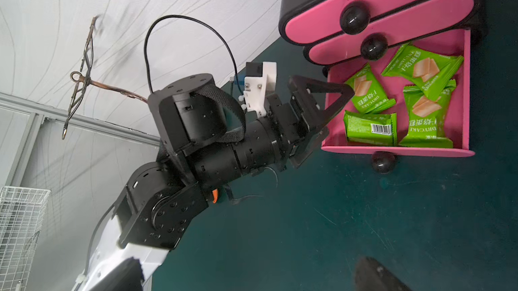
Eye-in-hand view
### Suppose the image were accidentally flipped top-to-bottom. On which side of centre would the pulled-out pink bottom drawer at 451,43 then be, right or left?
Right

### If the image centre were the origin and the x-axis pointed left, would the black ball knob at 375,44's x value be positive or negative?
Negative

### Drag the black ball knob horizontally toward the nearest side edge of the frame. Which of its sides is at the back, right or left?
Left

